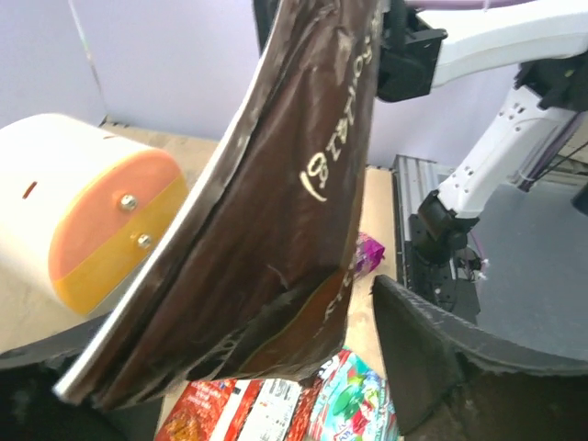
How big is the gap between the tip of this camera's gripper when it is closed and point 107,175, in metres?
0.34

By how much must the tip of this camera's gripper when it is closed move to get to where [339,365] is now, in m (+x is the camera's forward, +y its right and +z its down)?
(0.364, 0.067, 0.178)

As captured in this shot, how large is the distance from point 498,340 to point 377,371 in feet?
1.65

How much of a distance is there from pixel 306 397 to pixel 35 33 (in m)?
0.79

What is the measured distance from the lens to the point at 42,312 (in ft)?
1.78

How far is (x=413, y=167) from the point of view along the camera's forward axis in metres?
0.86

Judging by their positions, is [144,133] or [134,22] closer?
[134,22]

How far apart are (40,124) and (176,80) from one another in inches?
16.33

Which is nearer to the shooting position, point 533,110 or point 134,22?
point 533,110

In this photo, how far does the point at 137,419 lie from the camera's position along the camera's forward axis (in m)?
0.10

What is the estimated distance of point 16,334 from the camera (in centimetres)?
51.8

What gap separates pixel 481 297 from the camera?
0.63 metres

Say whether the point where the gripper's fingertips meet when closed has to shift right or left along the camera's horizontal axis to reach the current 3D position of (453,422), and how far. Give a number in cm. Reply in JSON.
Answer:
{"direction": "right", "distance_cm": 3.9}

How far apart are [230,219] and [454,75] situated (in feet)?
1.16

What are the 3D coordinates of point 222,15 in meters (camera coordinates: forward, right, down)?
(0.694, -0.149, -0.409)

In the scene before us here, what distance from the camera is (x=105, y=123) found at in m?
0.89

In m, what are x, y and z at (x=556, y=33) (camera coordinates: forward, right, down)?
(0.349, 0.254, -0.187)

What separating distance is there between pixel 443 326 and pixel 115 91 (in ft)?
3.18

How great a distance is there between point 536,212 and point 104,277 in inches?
33.68

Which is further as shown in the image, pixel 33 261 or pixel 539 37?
pixel 33 261

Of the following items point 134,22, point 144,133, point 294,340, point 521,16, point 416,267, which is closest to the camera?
point 294,340

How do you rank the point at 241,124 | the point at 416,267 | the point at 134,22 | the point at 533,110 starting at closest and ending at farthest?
the point at 241,124 → the point at 533,110 → the point at 416,267 → the point at 134,22

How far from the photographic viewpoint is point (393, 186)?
820mm

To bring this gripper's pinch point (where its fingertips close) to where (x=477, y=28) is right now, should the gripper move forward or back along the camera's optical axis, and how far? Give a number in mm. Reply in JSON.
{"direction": "forward", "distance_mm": 178}

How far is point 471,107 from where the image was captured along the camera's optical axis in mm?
759

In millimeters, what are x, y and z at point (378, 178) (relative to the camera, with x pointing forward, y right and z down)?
(831, 185, -104)

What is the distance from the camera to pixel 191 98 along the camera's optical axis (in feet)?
2.75
